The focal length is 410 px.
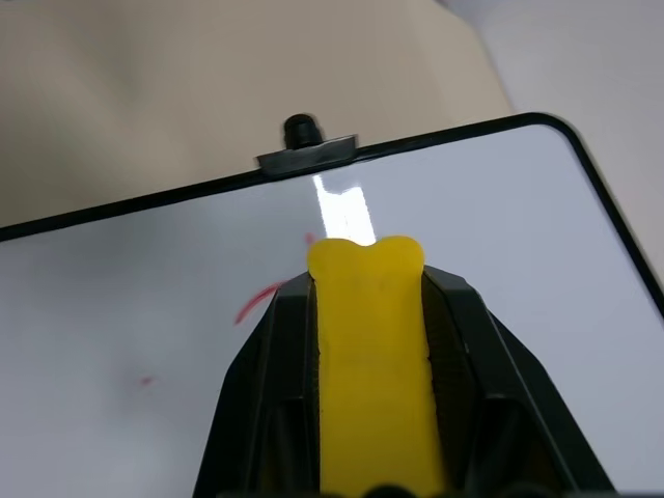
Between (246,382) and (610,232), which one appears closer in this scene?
(246,382)

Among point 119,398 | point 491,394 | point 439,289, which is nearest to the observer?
point 491,394

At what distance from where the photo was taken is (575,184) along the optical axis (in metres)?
0.13

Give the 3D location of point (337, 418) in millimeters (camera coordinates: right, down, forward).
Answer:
(2, 32, 77)

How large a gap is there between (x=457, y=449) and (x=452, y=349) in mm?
16

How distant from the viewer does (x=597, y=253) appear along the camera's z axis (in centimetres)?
11.8

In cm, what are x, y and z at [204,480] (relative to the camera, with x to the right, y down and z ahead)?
(-1.7, 3.2, 5.5)

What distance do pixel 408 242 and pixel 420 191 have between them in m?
0.04

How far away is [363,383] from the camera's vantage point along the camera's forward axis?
8.0 cm

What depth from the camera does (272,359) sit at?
0.07 metres

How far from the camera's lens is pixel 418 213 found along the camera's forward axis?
0.436ft

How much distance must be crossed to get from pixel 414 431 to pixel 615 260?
0.278ft

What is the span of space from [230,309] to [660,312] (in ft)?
0.40

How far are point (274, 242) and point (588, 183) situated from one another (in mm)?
100

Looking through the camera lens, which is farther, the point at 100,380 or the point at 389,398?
the point at 100,380

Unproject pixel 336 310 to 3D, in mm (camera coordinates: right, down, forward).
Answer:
(2, 14, 89)

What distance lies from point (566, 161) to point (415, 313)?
0.265 feet

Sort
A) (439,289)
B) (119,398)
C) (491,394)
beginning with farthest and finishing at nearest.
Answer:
1. (119,398)
2. (439,289)
3. (491,394)

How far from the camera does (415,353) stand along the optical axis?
85 mm

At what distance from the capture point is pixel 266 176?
0.13 m

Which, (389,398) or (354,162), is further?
(354,162)

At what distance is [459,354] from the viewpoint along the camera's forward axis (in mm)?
68

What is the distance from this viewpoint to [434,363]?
8.1cm
